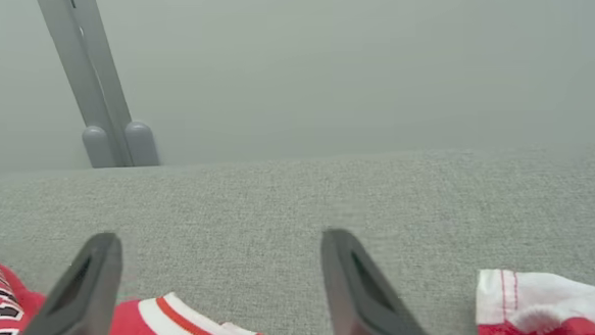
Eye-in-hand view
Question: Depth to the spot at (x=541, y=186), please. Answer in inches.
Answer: The depth is 13.7 inches.

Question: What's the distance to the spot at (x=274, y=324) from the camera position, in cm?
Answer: The camera is 25.1 centimetres from the spot at (x=274, y=324).

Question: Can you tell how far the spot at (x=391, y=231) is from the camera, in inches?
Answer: I'd say 12.2 inches.

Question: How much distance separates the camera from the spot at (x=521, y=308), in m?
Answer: Somewhere near 0.227 metres.

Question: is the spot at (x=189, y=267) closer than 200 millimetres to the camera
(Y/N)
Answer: N

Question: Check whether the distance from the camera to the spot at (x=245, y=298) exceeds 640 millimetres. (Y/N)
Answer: N

